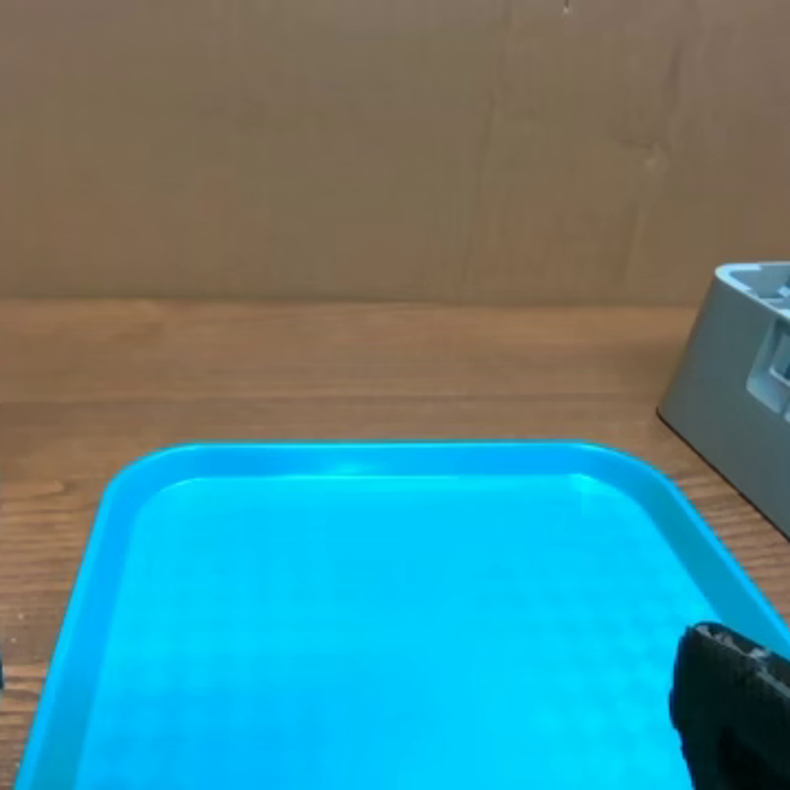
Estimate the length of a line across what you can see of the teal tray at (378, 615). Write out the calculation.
Actual span ≈ 30.2 cm
Edge pixels: (64, 616), (777, 616)
Span in the image = 777 - 64 = 713 px
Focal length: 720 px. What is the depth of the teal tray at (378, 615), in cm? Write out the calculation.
Distance from the camera = focal length × actual span / span in the image = 720 × 30.2 / 713 = 30.5 cm
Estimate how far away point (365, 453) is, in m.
0.403
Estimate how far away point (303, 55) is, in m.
0.526
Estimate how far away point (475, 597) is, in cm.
32.6
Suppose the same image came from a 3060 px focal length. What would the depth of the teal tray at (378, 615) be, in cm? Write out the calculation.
Distance from the camera = focal length × actual span / span in the image = 3060 × 30.2 / 713 = 129.6 cm
